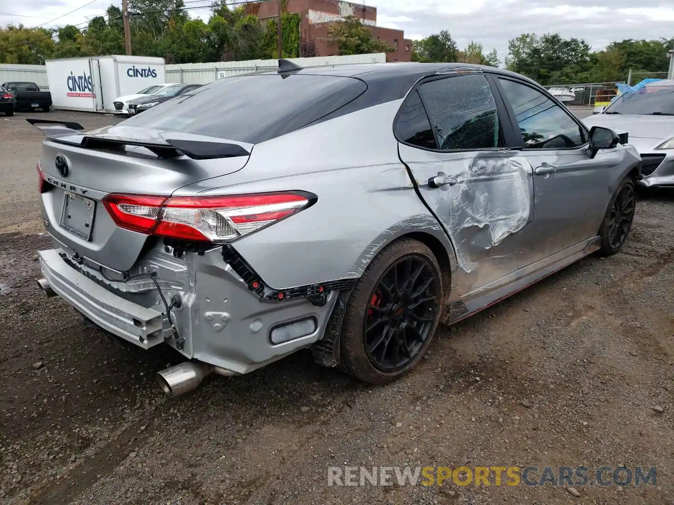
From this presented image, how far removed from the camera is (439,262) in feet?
9.86

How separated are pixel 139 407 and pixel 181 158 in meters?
1.32

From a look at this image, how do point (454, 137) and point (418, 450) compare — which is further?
point (454, 137)

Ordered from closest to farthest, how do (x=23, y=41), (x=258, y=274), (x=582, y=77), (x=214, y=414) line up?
1. (x=258, y=274)
2. (x=214, y=414)
3. (x=582, y=77)
4. (x=23, y=41)

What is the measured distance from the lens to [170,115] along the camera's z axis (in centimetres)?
311

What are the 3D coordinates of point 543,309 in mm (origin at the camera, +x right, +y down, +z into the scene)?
(1514, 421, 3875)

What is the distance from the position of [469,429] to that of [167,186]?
1.76 metres

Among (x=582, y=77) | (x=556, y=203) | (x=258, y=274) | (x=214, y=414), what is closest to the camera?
(x=258, y=274)

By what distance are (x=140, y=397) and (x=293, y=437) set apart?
0.87 m

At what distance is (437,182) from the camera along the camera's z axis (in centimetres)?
275

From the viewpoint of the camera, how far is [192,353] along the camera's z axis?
2.15 metres

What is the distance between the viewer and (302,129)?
7.86ft

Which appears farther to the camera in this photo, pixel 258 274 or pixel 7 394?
pixel 7 394

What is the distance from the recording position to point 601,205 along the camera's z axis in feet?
14.2

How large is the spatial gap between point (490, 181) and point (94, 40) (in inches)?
2463

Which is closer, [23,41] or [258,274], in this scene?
[258,274]

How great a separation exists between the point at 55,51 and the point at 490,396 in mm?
70788

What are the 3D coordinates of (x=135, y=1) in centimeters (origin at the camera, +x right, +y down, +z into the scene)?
(-2707, -3369, 7100)

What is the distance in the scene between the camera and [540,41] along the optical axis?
6719 centimetres

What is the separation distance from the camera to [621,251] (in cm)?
516

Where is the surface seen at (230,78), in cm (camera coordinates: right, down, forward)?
(-71, -116, 352)

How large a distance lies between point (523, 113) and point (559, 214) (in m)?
0.77

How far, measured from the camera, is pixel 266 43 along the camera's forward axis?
175 ft
